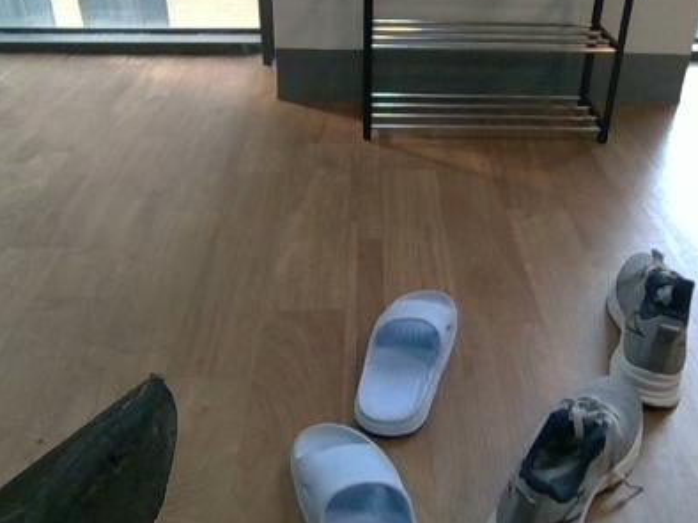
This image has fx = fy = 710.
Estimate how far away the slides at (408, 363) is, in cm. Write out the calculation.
Real span ≈ 9.3 cm
Endpoints: (366, 348), (441, 375)
Span in the image = √((441 - 366)² + (375 - 348)²) = 80 px
Depth = focal length × real span / span in the image = 710 × 9.3 / 80 = 82.5 cm
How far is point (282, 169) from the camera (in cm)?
130.0
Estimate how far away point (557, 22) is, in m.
1.574
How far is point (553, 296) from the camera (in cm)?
96.3
